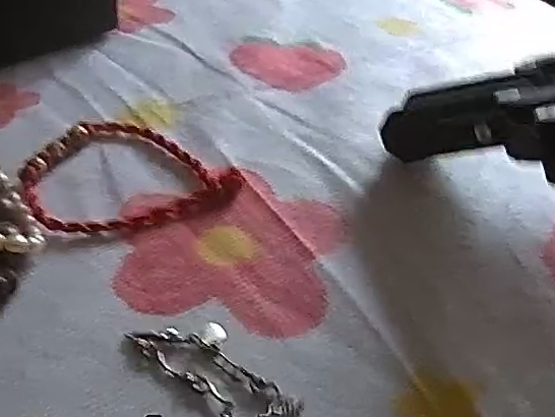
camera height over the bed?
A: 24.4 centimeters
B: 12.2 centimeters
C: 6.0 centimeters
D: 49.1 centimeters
B: 12.2 centimeters
